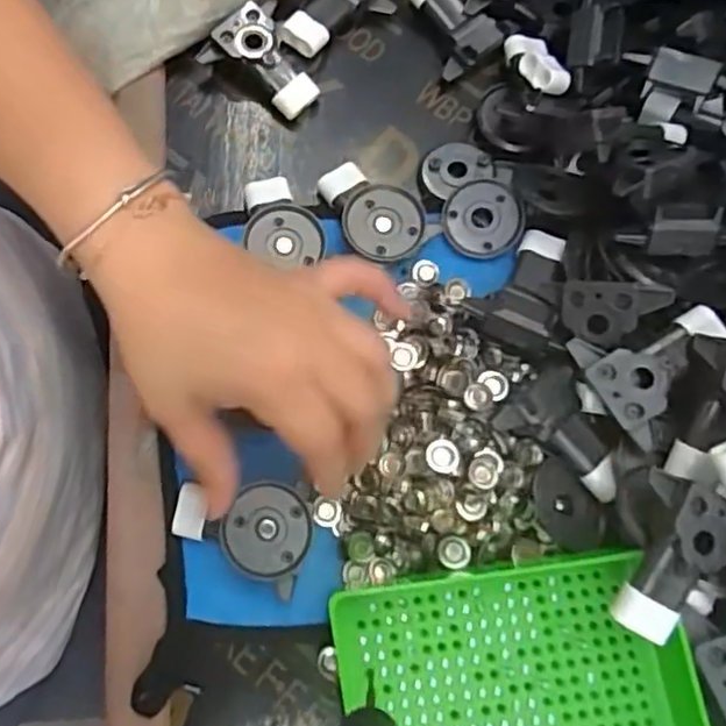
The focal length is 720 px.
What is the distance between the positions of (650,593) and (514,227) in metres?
0.186

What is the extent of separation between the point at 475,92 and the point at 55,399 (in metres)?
0.302

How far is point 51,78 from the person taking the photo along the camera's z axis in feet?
0.905

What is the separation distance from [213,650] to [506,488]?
161 mm

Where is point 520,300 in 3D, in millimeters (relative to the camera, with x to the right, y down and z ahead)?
(77, -34, 379)

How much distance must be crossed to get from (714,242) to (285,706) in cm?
30.0

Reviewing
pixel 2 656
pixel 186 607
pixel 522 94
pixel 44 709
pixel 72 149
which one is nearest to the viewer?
pixel 72 149

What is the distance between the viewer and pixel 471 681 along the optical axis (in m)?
0.358

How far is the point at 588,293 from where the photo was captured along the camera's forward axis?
0.364 metres

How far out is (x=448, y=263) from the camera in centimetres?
40.8

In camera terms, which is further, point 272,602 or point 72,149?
point 272,602

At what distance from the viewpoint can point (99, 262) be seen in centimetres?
27.0

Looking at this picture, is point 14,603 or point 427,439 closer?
point 427,439

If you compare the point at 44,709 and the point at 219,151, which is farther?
the point at 44,709

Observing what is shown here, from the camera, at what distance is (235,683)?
358 mm

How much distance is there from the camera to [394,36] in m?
0.438

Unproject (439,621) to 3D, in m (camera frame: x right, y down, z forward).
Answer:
(0.032, 0.117, 0.361)

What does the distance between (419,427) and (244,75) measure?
0.221 meters

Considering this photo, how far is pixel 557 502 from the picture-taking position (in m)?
0.375

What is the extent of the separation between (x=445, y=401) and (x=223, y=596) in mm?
144

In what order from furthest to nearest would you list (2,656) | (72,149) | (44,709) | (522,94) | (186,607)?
(44,709)
(2,656)
(522,94)
(186,607)
(72,149)

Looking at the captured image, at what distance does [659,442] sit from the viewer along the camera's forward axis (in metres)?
0.366

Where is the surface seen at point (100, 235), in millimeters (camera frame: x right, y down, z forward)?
(-103, -50, 268)
